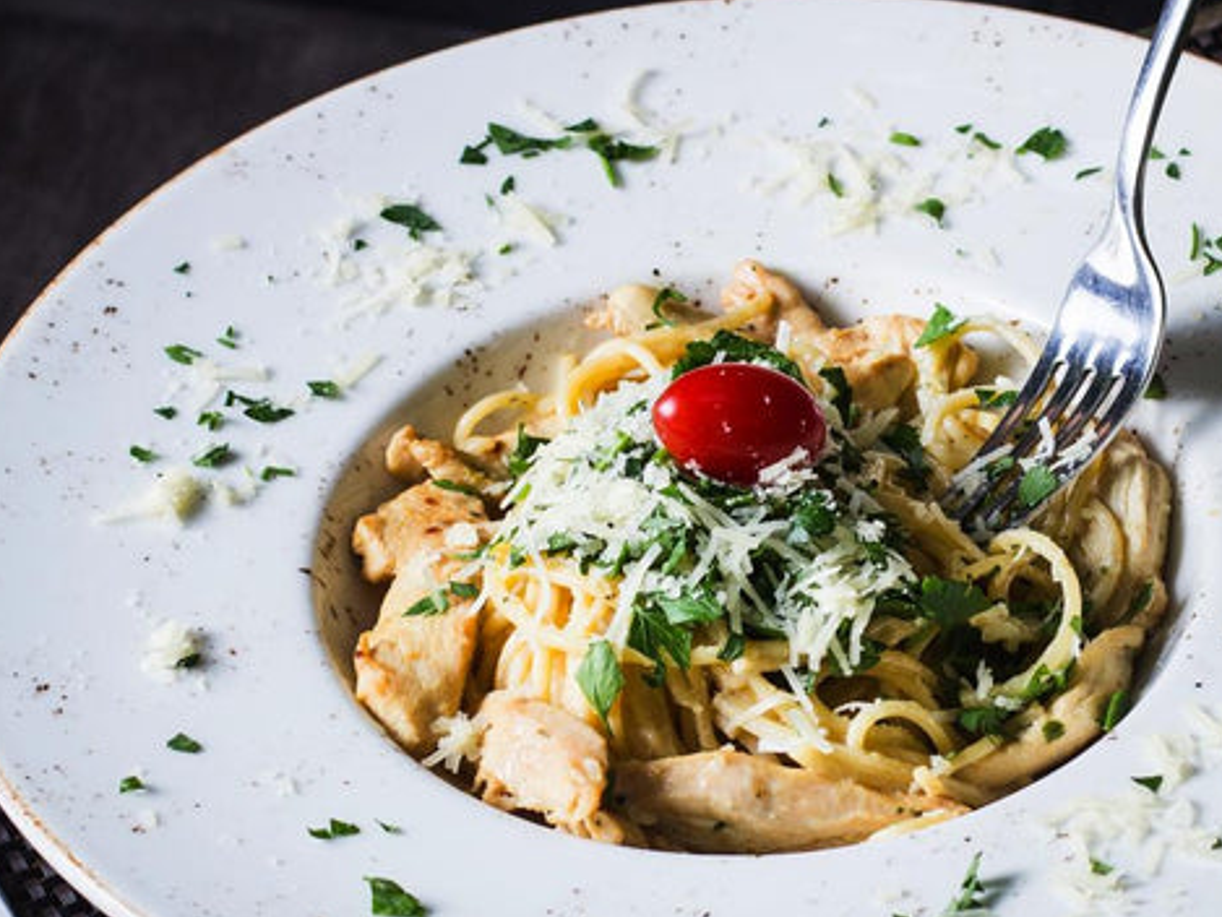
The camera depth at the cooked chicken piece at <756, 803> is 72.7cm.
As far as I can tell, the chopped parsley at <558, 144> is 84.2cm from the camera.
The distance separating the cooked chicken piece at <756, 803> and the chopped parsley at <558, 144> is roughly 17.3cm.
